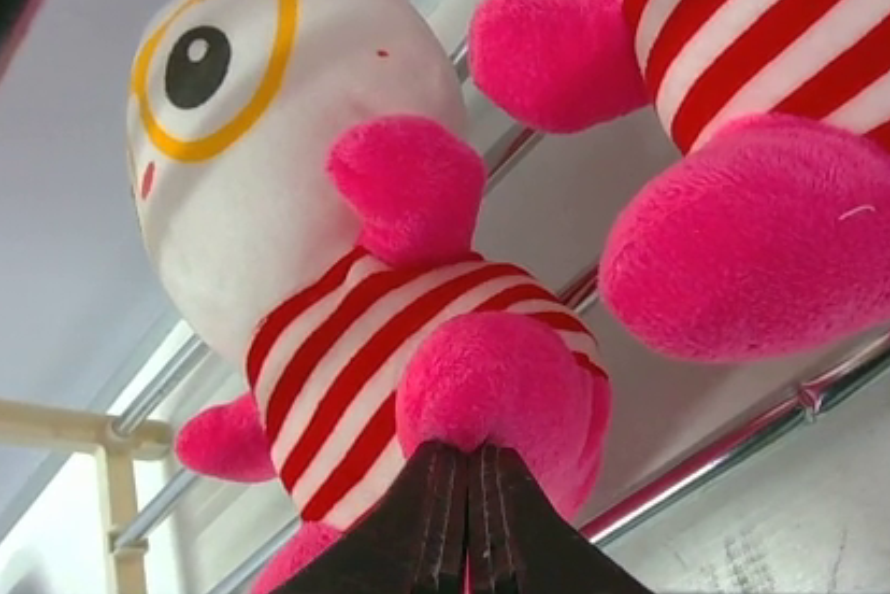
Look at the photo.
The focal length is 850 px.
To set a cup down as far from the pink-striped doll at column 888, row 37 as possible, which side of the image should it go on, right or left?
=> left
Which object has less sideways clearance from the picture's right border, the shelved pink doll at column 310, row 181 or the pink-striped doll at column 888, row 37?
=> the pink-striped doll
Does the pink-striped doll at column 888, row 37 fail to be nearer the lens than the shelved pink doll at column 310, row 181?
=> no
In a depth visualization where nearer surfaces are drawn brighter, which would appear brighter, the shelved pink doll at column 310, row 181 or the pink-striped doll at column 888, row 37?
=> the pink-striped doll
